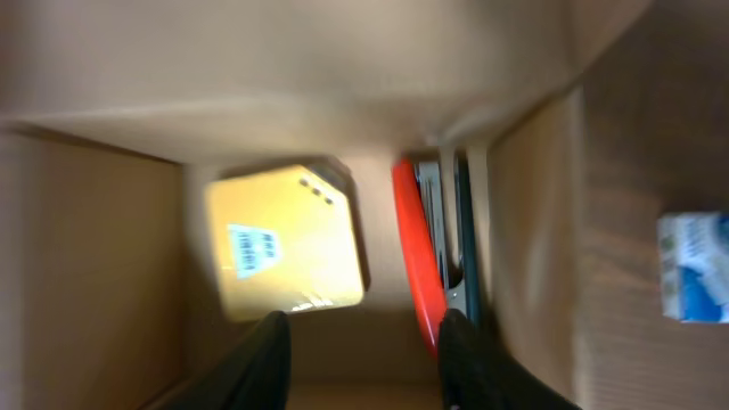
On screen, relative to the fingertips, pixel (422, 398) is lower.
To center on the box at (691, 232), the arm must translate right.
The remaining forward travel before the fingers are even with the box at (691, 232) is 3.5 inches.
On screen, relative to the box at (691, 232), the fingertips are lower.
